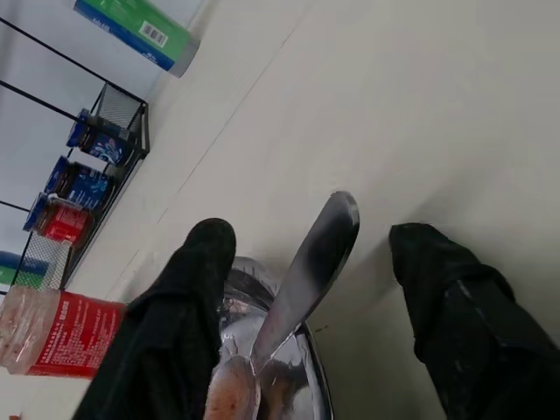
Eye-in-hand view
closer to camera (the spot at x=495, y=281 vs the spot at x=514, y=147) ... spot at x=495, y=281
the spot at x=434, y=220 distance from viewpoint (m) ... 0.107
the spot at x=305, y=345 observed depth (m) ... 0.092
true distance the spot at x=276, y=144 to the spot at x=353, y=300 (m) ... 0.112
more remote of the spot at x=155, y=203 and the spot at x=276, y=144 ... spot at x=155, y=203
